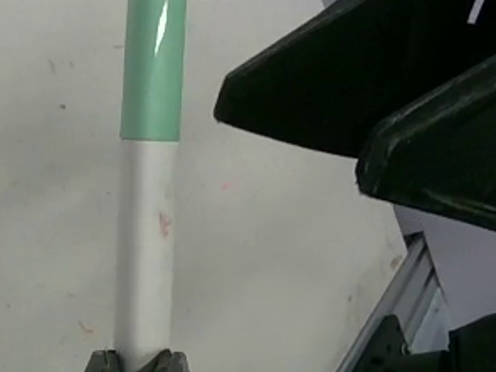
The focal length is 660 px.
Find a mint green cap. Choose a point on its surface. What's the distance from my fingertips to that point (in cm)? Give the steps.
Where the fingertips would meet: pixel (152, 359), depth ~ 14.8 cm
Mint green cap: pixel (153, 10), depth ~ 12.9 cm
Forward = object depth - fingertip depth = 12.9 - 14.8 = -1.9 cm
Right of the fingertips ~ 0.1 cm
Down from the fingertips ~ -7.2 cm
Straight-line distance = sqrt(forward**2 + right**2 + down**2) = sqrt((-1.9)**2 + 0.1**2 + (-7.2)**2) = 7.4 cm
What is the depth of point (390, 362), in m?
0.529
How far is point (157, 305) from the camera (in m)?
0.140
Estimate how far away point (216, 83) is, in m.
0.459
